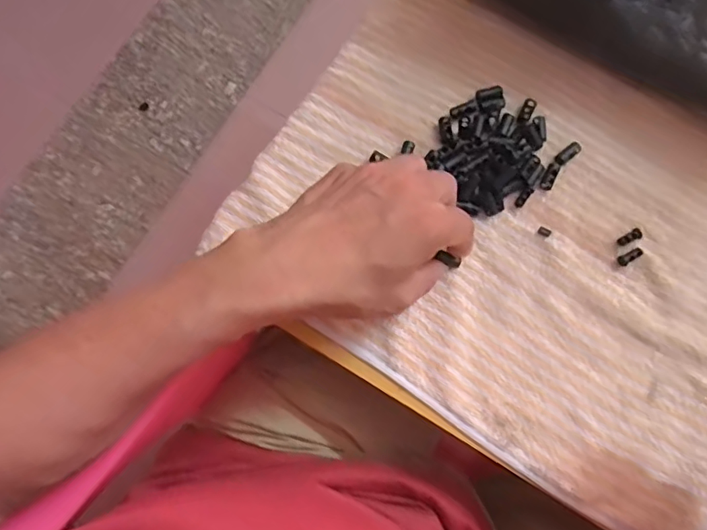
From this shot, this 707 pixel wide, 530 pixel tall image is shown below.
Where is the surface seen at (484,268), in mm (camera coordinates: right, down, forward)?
(90, 3, 368)

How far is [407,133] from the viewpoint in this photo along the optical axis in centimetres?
39.0

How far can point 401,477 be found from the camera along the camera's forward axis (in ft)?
1.25

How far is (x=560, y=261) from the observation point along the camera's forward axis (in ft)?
1.20

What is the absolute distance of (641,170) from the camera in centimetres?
38.9

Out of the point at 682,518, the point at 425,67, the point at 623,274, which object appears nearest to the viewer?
the point at 682,518

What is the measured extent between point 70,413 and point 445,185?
0.814 feet

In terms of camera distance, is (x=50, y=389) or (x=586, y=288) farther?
(x=586, y=288)

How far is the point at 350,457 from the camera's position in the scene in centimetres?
39.9

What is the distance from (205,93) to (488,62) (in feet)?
2.24

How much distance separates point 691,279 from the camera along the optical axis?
36.9 cm

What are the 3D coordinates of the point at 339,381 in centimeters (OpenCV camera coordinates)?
(-1.1, 9.1, 42.4)

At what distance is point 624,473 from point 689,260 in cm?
15.2

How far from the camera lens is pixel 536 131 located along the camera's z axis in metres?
0.39

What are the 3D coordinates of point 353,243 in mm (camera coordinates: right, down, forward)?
(0, -11, 279)

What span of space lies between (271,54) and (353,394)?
763mm

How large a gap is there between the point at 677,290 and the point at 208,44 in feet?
3.00

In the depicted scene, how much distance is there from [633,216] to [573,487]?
188 mm

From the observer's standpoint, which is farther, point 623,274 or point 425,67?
point 425,67

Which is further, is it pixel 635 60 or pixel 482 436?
pixel 635 60

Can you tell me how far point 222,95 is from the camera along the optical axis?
0.97 m

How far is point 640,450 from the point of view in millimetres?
337

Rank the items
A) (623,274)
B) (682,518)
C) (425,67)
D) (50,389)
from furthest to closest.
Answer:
(425,67) > (623,274) > (682,518) > (50,389)
